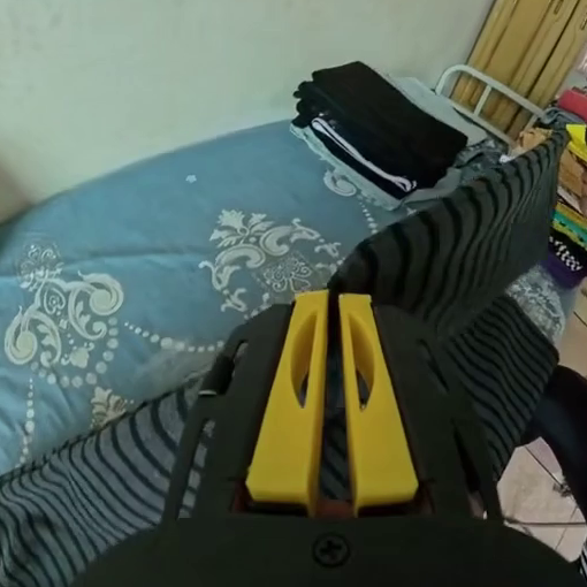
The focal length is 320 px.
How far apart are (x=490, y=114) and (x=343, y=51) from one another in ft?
3.24

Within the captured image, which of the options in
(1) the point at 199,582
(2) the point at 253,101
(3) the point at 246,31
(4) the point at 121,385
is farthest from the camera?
(2) the point at 253,101

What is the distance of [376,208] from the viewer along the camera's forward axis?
0.84 m

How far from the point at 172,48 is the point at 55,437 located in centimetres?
85.8

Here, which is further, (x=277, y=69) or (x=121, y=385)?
(x=277, y=69)

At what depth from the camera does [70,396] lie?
468 mm

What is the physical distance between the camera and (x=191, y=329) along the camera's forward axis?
1.876ft

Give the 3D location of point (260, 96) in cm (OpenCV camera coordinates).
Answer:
(-11.5, -61.9, 91.6)

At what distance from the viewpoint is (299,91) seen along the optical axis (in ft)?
2.91

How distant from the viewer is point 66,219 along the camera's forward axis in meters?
0.66

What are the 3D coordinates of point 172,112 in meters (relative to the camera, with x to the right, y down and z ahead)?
(-0.338, -0.490, 0.777)

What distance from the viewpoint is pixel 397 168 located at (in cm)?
79.4

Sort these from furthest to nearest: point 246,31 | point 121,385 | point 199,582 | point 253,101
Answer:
point 253,101 > point 246,31 > point 121,385 > point 199,582

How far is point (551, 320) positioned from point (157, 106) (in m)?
1.21

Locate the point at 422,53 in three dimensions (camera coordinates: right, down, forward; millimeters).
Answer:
(570, -1132, 1194)

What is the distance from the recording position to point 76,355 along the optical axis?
0.51 meters

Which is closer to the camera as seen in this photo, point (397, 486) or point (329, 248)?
point (397, 486)

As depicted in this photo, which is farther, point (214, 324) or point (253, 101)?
point (253, 101)

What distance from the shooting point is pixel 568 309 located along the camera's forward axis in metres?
0.74

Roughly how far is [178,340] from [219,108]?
69.6 centimetres

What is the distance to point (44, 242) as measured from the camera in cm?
61.8

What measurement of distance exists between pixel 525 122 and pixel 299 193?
1.38m

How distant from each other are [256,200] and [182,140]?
0.33m
